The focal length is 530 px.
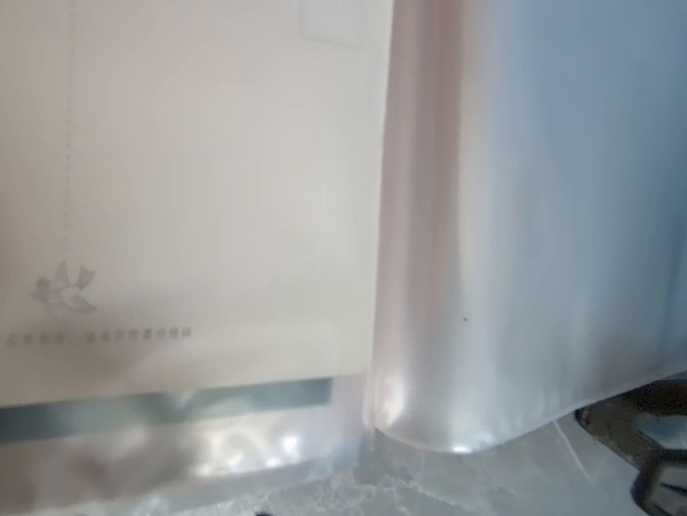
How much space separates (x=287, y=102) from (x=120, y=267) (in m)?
0.045

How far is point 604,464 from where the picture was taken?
229 mm

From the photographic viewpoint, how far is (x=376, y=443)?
15.5 cm

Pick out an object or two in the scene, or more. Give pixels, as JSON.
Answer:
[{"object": "clear page", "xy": [579, 150]}]

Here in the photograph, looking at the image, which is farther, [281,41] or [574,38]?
[574,38]

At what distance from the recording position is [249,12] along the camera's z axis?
0.098 metres

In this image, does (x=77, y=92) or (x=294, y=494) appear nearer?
(x=77, y=92)

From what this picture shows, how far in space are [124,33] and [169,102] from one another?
0.044ft

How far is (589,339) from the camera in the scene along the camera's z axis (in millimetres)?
175

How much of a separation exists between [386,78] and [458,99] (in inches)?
0.76

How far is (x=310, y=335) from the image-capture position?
4.40 inches

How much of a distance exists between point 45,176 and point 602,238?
15.0 centimetres

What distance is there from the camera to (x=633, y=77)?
6.95 inches

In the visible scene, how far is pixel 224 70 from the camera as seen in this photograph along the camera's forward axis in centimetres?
9.5

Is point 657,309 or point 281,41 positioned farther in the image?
point 657,309

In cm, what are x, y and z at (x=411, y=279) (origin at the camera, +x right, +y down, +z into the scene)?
(1.4, 0.5, 13.5)

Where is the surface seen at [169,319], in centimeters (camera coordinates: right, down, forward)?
(-3.1, 1.0, 9.1)

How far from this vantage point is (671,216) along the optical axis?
19.8cm
